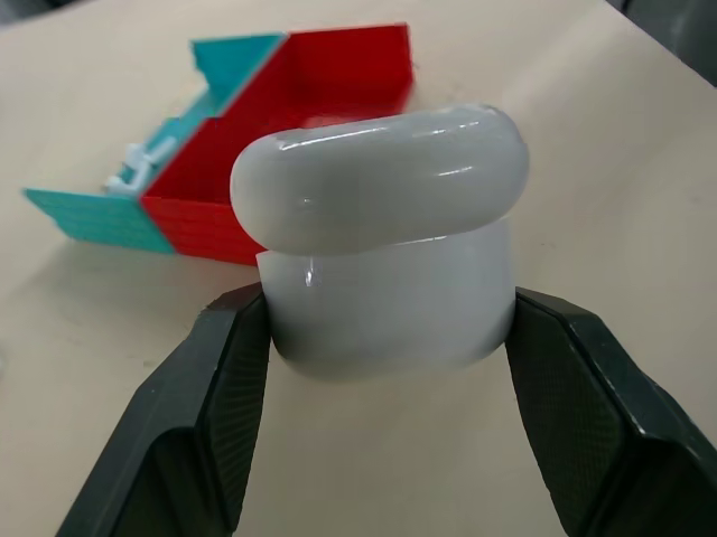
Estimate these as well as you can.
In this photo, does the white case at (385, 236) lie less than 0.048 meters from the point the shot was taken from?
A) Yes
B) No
B) No

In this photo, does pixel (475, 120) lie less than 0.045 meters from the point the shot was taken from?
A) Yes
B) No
B) No

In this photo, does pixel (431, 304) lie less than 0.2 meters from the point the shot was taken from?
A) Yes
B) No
A) Yes

